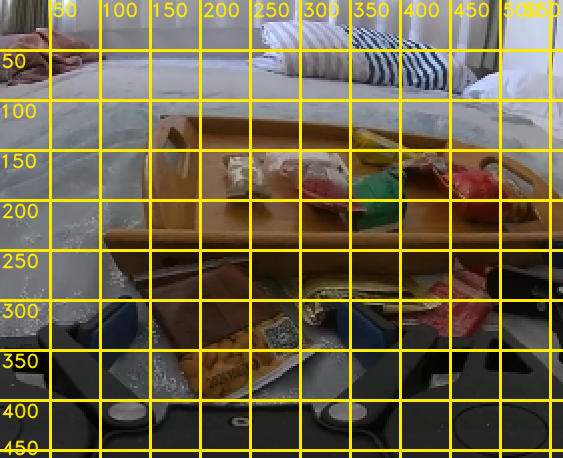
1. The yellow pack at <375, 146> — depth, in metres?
0.350 m
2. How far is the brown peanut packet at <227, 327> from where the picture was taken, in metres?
0.143 m
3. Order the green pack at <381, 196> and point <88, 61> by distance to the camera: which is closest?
the green pack at <381, 196>
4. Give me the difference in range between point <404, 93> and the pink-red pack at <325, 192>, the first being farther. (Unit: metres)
0.891 m
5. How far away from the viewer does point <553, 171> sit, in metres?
0.502 m
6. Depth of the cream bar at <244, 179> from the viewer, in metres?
0.252 m
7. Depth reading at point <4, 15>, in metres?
1.046 m
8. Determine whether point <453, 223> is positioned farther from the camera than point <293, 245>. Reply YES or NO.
YES
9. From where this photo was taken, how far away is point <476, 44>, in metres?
1.660 m
